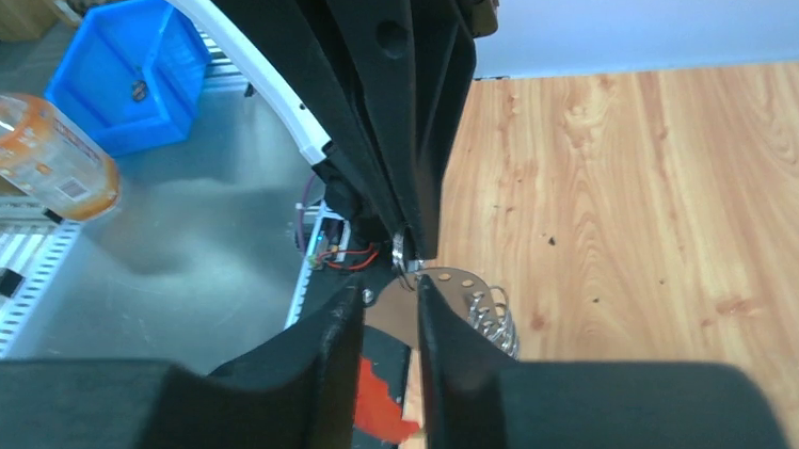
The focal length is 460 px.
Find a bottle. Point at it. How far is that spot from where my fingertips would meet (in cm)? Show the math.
Where the fingertips would meet: pixel (390, 285), depth ≈ 14.9 cm
Bottle: pixel (28, 141), depth ≈ 50.5 cm
Ahead = object depth - fingertip depth = 50.5 - 14.9 = 35.6 cm
Right of the fingertips ≈ -41.8 cm
Down from the fingertips ≈ -11.2 cm
Straight-line distance = √(ahead² + right² + down²) = √(35.6² + (-41.8)² + (-11.2)²) = 56.0 cm
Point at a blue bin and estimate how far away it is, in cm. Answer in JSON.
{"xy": [125, 87], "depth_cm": 73.7}
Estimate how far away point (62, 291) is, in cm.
55.2
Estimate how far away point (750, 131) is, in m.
0.50
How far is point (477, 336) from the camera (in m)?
0.09
